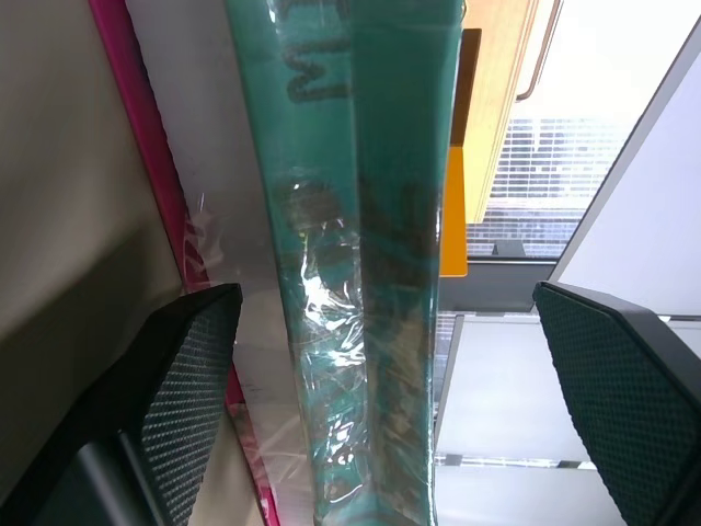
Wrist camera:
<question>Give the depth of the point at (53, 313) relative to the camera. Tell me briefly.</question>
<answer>The camera is 67mm from the point at (53, 313).</answer>
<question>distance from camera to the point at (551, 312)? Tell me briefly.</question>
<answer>95mm.</answer>
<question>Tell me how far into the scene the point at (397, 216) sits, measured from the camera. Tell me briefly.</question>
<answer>Maybe 80mm.</answer>
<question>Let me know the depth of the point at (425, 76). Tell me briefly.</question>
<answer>I'd estimate 67mm.</answer>
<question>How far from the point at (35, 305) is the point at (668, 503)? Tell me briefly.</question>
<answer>Roughly 98mm.</answer>
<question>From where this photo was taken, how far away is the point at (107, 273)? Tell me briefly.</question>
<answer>Maybe 79mm.</answer>
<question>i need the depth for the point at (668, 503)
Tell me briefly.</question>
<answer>Around 62mm.</answer>
